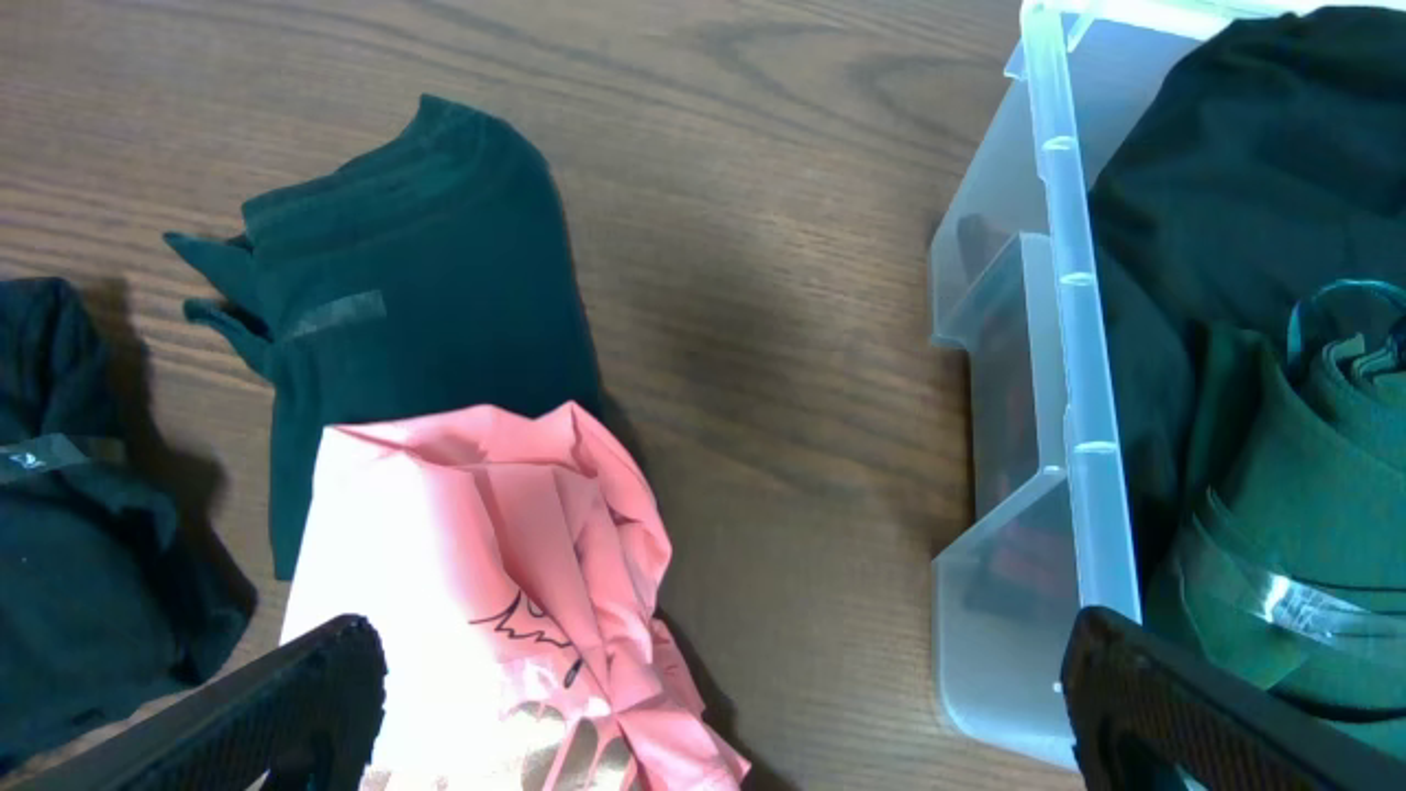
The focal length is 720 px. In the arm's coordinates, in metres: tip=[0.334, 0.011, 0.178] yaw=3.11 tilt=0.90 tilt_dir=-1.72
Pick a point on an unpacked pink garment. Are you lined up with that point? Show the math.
Unpacked pink garment: pixel (486, 539)
Going straight down, the gripper lands at: (636, 691)
Gap right in the picture ≈ -0.048 m
Gap up in the picture ≈ 0.040 m
Picture right, in the arm's axes = (cos(yaw), sin(yaw)) = (cos(3.11), sin(3.11)) = (-1.000, 0.032)
Picture up, in the arm's axes = (-sin(yaw), cos(yaw)) = (-0.032, -1.000)
Move = gap right × picture right + gap up × picture up = -0.048 × (-1.000, 0.032) + 0.040 × (-0.032, -1.000) = (0.047, -0.042) m
Target = tip + move = (0.334, 0.011) + (0.047, -0.042) = (0.381, -0.031) m
Distance to move = √(0.047² + (-0.042)²) = 0.063 m
Lined up (within 0.02 m)? 0.063 ≥ 0.02, so no
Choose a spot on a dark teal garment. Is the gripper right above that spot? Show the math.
Dark teal garment: pixel (392, 275)
Going straight down, the gripper lands at: (636, 691)
Gap right in the picture ≈ -0.106 m
Gap up in the picture ≈ 0.152 m
Picture right, in the arm's axes = (cos(yaw), sin(yaw)) = (cos(3.11), sin(3.11)) = (-1.000, 0.032)
Picture up, in the arm's axes = (-sin(yaw), cos(yaw)) = (-0.032, -1.000)
Move = gap right × picture right + gap up × picture up = -0.106 × (-1.000, 0.032) + 0.152 × (-0.032, -1.000) = (0.101, -0.155) m
Target = tip + move = (0.334, 0.011) + (0.101, -0.155) = (0.435, -0.144) m
Distance to move = √(0.101² + (-0.155)²) = 0.185 m
Lined up (within 0.02 m)? 0.185 ≥ 0.02, so no
